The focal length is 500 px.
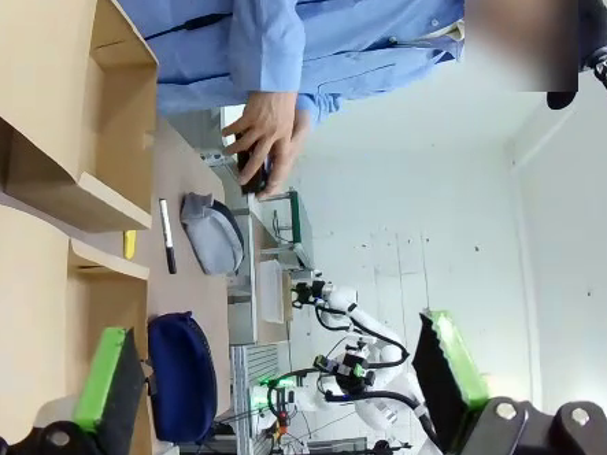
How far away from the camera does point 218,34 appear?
0.724 meters

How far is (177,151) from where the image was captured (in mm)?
960

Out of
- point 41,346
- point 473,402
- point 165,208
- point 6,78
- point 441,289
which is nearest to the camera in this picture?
point 473,402

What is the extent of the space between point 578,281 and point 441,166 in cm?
153.9

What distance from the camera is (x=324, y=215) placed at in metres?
4.020

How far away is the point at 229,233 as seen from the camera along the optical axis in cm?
102.4

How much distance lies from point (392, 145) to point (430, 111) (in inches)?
21.82

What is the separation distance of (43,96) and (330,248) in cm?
362.1

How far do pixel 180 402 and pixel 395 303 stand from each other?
3.093m

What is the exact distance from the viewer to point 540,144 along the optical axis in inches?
133.30

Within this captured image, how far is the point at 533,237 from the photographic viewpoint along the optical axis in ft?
11.685

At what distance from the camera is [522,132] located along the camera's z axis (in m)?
3.684

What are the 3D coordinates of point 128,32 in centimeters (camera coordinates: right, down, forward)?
(-21.5, -24.3, 55.8)

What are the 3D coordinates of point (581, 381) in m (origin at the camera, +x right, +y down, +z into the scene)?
(1.813, 1.000, 2.771)

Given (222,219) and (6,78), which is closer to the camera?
(6,78)

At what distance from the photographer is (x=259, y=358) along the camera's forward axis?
7.545 feet

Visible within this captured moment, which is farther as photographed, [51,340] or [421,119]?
[421,119]
